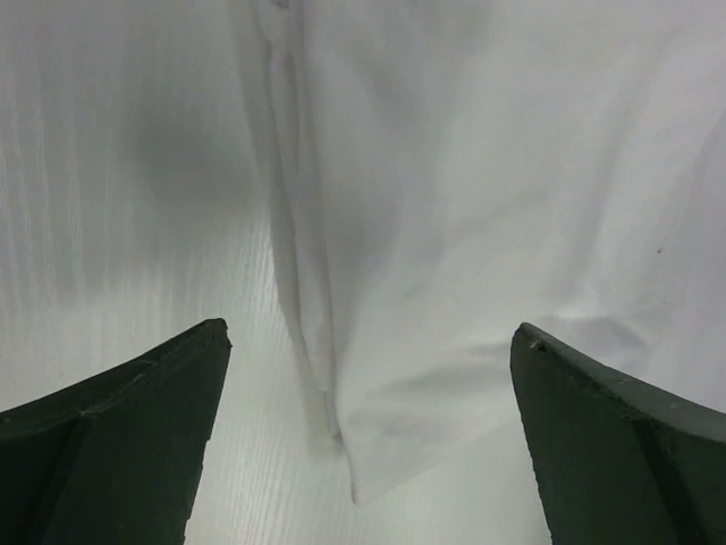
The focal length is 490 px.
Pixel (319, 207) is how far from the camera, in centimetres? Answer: Pixel (319, 207) sits about 18.7 cm away.
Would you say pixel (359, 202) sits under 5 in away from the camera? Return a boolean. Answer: false
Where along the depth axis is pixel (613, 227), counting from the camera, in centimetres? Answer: Around 27.9 cm.
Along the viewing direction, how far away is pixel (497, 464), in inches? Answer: About 12.5 in.
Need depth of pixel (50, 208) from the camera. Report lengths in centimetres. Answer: It's about 14.6 cm away.
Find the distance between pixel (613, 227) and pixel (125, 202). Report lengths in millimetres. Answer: 252 mm or so.
